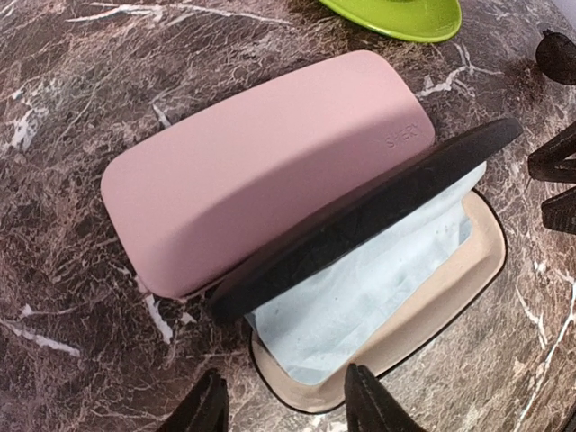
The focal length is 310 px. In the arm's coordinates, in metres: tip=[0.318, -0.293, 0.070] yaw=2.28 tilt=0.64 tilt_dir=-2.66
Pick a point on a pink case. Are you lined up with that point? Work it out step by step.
Pink case: pixel (217, 184)
Spot straight below the gripper: (272, 353)
Error right in the image: about -0.025 m
Error up in the image: about 0.073 m
Image right, in the arm's axes = (cos(yaw), sin(yaw)) = (cos(2.28), sin(2.28)) = (-0.651, 0.759)
Image up, in the arm's axes = (-sin(yaw), cos(yaw)) = (-0.759, -0.651)
Move = error right * image right + error up * image up = -0.025 * (-0.651, 0.759) + 0.073 * (-0.759, -0.651) = (-0.039, -0.066) m
Target = tip + move = (0.318, -0.293) + (-0.039, -0.066) = (0.279, -0.359) m
Distance to move = sqrt((-0.039)^2 + (-0.066)^2) = 0.077 m
Lined up (within 0.02 m)? 0.077 >= 0.02, so no
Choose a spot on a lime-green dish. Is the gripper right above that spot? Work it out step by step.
Lime-green dish: pixel (409, 20)
Spot straight below the gripper: (272, 353)
Error right in the image: about 0.108 m
Error up in the image: about 0.222 m
Image right, in the arm's axes = (cos(yaw), sin(yaw)) = (cos(2.28), sin(2.28)) = (-0.651, 0.759)
Image up, in the arm's axes = (-sin(yaw), cos(yaw)) = (-0.759, -0.651)
Move = error right * image right + error up * image up = 0.108 * (-0.651, 0.759) + 0.222 * (-0.759, -0.651) = (-0.239, -0.063) m
Target = tip + move = (0.318, -0.293) + (-0.239, -0.063) = (0.079, -0.356) m
Distance to move = sqrt((-0.239)^2 + (-0.063)^2) = 0.247 m
Lined up (within 0.02 m)? 0.247 >= 0.02, so no
